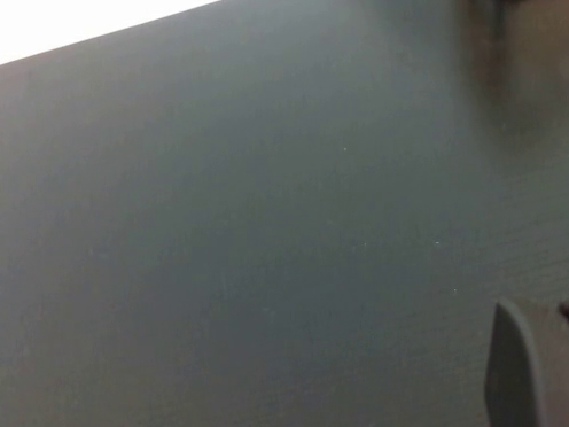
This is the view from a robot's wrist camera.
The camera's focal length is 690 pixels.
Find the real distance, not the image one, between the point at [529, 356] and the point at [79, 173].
15.4 inches
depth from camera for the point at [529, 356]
3.5 inches
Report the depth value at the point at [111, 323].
13.3 inches
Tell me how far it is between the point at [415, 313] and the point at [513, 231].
2.3 inches
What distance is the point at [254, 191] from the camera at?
14.9 inches
